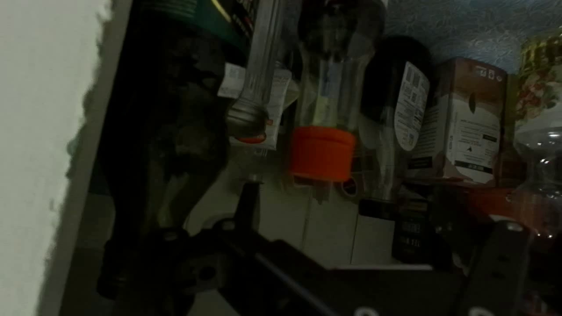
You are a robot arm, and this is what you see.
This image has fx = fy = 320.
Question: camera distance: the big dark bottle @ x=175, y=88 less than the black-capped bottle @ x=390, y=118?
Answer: yes

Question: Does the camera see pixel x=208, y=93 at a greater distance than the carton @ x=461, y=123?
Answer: no

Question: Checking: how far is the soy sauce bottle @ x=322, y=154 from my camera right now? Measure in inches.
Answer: 5.9 inches

